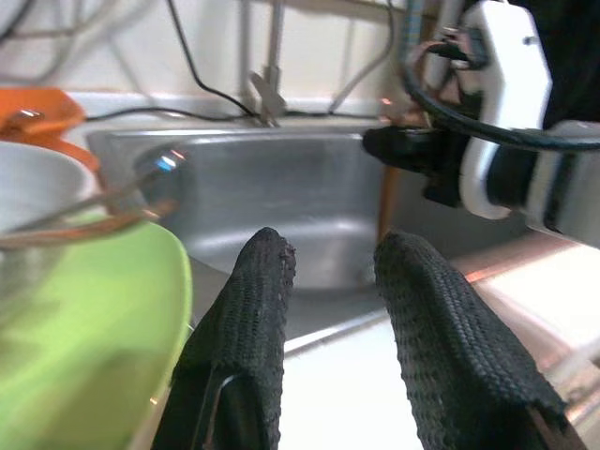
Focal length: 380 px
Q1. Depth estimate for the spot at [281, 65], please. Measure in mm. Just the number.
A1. 650

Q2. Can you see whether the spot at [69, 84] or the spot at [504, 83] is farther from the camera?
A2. spot at [69, 84]

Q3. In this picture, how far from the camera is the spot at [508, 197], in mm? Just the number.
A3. 206

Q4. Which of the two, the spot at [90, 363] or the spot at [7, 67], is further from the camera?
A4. spot at [7, 67]

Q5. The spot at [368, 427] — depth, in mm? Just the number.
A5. 158

